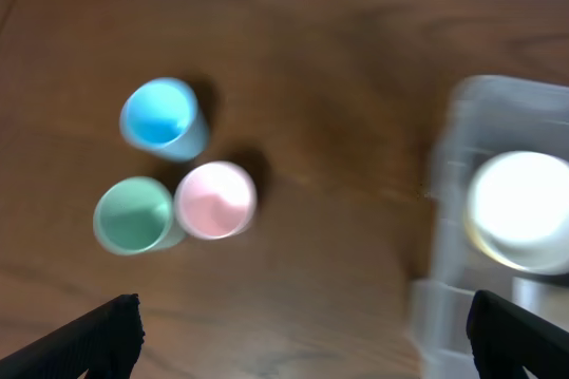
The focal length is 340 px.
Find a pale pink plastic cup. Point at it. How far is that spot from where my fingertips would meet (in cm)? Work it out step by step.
Where the fingertips would meet: pixel (294, 311), depth ~ 9.5 cm
Pale pink plastic cup: pixel (214, 201), depth ~ 43.0 cm
Forward = object depth - fingertip depth = 43.0 - 9.5 = 33.5 cm
Right of the fingertips ~ -10.3 cm
Down from the fingertips ~ -1.9 cm
Distance = sqrt(forward**2 + right**2 + down**2) = sqrt(33.5**2 + (-10.3)**2 + (-1.9)**2) = 35.1 cm
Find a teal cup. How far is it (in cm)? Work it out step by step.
Pixel: (137, 227)
Edges: (121, 182), (146, 250)
Size in pixels = sqrt((146 - 121)**2 + (250 - 182)**2) = 72 px
Actual size ~ 7.9 cm
Depth = focal length * actual size / size in pixels = 340 * 7.9 / 72 = 37.3 cm
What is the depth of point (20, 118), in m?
0.472
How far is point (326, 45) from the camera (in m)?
0.476
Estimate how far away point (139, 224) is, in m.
0.395
